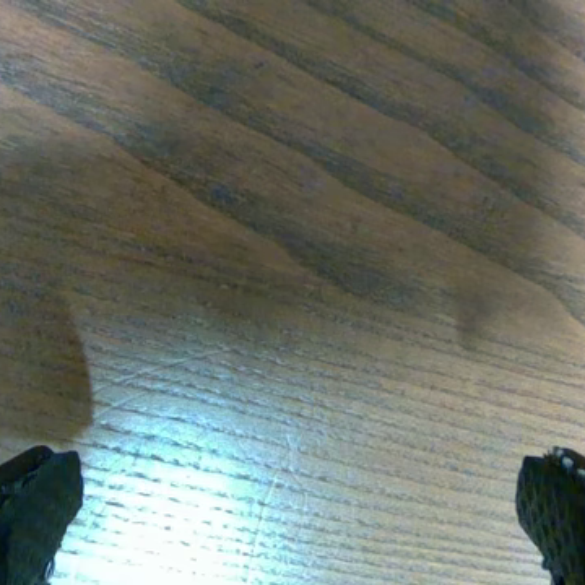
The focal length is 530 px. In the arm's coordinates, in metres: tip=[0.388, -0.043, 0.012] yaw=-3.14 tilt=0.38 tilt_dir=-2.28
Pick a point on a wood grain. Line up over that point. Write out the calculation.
Wood grain: pixel (317, 251)
Spot straight below the gripper: (275, 431)
Error right in the picture ≈ 0.008 m
Error up in the picture ≈ 0.040 m
Picture right, in the arm's axes = (cos(yaw), sin(yaw)) = (cos(-3.14), sin(-3.14)) = (-1.000, -0.002)
Picture up, in the arm's axes = (-sin(yaw), cos(yaw)) = (0.002, -1.000)
Move = error right · picture right + error up · picture up = 0.008 · (-1.000, -0.002) + 0.040 · (0.002, -1.000) = (-0.008, -0.040) m
New position = tip + move = (0.388, -0.043) + (-0.008, -0.040) = (0.380, -0.083) m
Length of the move = √((-0.008)² + (-0.040)²) = 0.041 m
Already lined up (within 0.02 m)? 0.041 ≥ 0.02, so no
